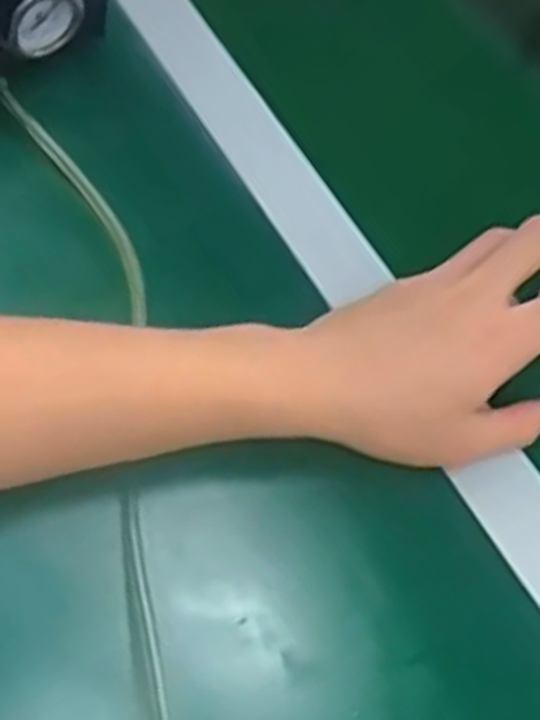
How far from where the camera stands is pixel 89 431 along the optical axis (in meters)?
0.395

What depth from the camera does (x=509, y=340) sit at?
42.8 cm

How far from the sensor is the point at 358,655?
411mm

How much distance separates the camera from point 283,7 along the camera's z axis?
1045 millimetres

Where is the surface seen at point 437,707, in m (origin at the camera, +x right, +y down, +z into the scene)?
(0.066, 0.139, 0.405)

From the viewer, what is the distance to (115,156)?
585mm

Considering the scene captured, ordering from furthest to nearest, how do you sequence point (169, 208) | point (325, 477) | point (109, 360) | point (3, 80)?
point (169, 208) → point (3, 80) → point (325, 477) → point (109, 360)

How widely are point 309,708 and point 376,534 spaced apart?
78 millimetres

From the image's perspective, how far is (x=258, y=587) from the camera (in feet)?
1.356

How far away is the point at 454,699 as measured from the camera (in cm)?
40.6

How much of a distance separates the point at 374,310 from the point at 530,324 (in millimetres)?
65

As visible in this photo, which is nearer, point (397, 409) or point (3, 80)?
point (397, 409)

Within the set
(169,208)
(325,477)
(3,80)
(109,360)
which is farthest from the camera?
(169,208)

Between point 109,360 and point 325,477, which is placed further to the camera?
point 325,477

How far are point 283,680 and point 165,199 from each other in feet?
1.068

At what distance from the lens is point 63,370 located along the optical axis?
1.257 ft

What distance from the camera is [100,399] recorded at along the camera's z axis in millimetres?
389

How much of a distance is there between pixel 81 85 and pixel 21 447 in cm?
25.0

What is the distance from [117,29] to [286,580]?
12.41 inches

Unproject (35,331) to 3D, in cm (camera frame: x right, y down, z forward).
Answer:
(-9.7, -1.2, 39.4)

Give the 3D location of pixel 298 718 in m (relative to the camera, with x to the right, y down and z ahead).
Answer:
(0.010, 0.142, 0.396)

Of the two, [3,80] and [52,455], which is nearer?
[52,455]

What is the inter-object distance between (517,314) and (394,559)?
0.385 feet
